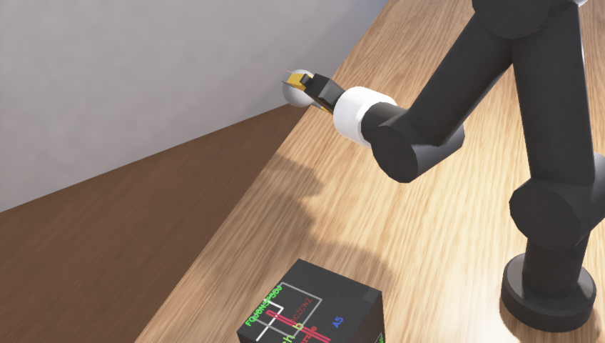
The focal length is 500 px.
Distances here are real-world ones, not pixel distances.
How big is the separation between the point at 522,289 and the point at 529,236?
84 millimetres

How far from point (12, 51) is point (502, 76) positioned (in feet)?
6.911

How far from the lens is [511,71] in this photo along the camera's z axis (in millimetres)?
1006

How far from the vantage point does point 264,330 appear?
34.3 centimetres

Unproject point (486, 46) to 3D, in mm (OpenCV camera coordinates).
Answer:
(158, -107, 431)

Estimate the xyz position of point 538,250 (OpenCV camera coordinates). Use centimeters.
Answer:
(23.5, 7.9, 50.3)

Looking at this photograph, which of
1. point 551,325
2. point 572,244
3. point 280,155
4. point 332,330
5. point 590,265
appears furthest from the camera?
point 280,155

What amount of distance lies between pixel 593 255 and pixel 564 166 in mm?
232

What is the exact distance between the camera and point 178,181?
2.522 m

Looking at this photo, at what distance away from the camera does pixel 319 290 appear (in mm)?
364

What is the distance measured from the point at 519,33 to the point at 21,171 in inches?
102.58

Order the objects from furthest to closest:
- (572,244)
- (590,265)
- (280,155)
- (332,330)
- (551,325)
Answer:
(280,155)
(590,265)
(551,325)
(572,244)
(332,330)

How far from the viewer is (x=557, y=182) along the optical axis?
1.474 ft

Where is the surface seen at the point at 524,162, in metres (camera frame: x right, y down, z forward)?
(0.339, -0.014, 0.769)

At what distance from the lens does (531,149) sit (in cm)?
45.6

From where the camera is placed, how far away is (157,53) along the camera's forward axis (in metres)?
2.525

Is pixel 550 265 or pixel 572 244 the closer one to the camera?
pixel 572 244

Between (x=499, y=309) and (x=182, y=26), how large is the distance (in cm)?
229.5

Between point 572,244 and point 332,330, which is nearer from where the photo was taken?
point 332,330

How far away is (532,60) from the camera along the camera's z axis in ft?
1.351

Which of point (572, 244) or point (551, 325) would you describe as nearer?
point (572, 244)

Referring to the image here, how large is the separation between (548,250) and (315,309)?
0.892 feet

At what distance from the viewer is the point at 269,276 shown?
25.80 inches
